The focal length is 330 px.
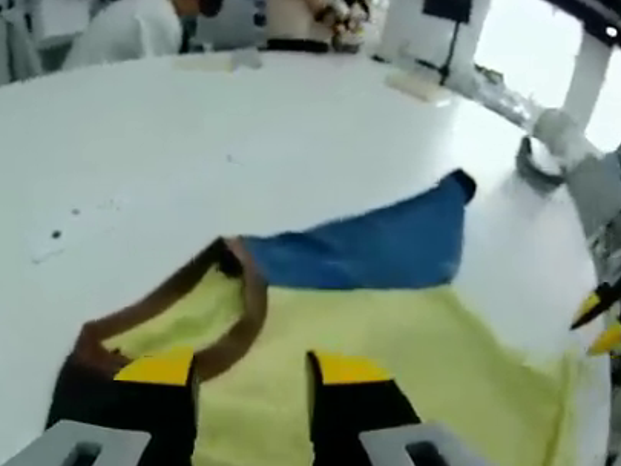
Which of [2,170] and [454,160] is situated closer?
[2,170]

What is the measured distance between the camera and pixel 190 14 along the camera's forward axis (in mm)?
1027

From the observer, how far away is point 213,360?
0.183 m

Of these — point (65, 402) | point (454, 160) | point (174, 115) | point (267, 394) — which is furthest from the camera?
point (454, 160)

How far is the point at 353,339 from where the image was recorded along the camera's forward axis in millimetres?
233

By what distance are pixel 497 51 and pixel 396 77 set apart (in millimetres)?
3246

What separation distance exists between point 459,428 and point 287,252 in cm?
20.4

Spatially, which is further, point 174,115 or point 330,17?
point 330,17

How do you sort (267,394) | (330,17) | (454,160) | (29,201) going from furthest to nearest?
(330,17)
(454,160)
(29,201)
(267,394)

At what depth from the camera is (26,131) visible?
336 mm

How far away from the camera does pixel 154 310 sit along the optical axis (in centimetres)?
19.7

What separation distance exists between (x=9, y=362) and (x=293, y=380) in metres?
0.194

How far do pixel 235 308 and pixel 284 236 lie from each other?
90mm

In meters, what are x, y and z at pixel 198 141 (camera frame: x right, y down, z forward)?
(-0.151, -0.125, 0.416)

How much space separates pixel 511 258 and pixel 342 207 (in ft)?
0.851

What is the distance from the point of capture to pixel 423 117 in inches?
33.45

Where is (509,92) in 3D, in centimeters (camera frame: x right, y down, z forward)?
(239.7, -152.0, 302.7)

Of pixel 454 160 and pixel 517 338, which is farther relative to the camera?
pixel 454 160

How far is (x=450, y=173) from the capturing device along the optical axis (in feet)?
1.588

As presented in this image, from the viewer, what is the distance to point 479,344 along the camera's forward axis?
0.836 feet

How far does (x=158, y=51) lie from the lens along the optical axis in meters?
0.905

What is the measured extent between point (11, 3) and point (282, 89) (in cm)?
203.1

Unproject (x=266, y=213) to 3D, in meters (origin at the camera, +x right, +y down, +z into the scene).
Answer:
(-0.045, -0.020, 0.333)
